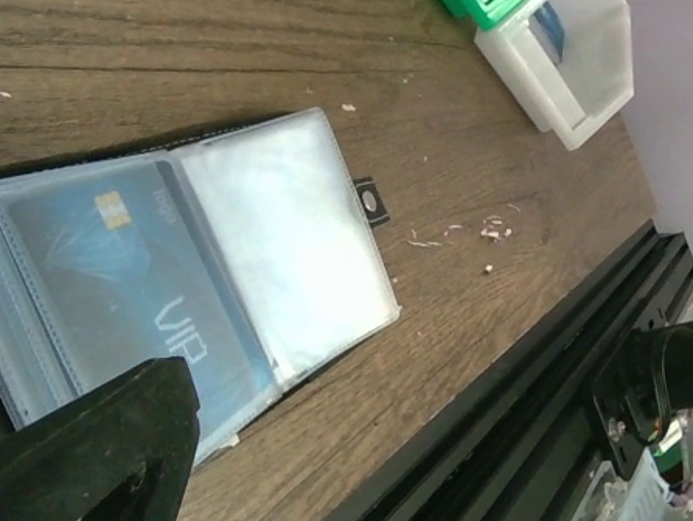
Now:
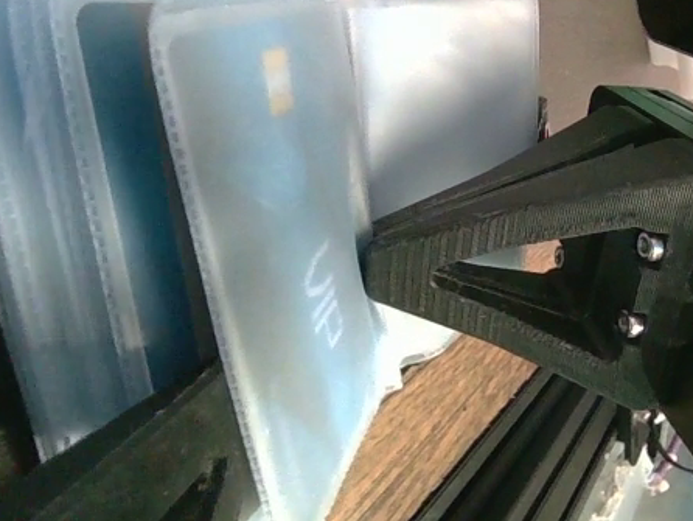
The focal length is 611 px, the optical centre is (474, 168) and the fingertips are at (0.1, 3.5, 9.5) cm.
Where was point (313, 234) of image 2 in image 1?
[162, 292]
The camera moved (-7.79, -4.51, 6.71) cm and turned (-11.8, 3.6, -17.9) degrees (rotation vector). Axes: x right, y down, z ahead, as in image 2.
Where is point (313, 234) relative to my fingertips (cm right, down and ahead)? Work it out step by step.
Same point in image 1: (162, 292)
Lens distortion: small
With the camera's turn undone = (162, 292) rotated by (11.8, -3.6, 17.9) degrees = (109, 58)
Shift in x = 109 - 313 = -204 px
Pixels from centre = 109 - 474 = -365 px
Depth = (focal length * move right - pixels from centre * move ahead) / shift = (611 * (-7.79) - (-365) * 6.71) / (-204) = (-4759.69 - (-2449.15)) / (-204) = -2310.54 / (-204) = 11.3 cm
Right of the camera = (x - centre x) * depth / focal length = (313 - 474) * 11.3 / 611 = -3.0 cm
Down from the camera = (y - centre y) * depth / focal length = (234 - 168) * 11.3 / 611 = 1.2 cm
From the fingertips = (right, down, depth) - fingertips = (-3.0, 1.2, 11.3) - (0.1, 3.5, 9.5) = (-3.1, -2.3, 1.8) cm
Between the fingers? no
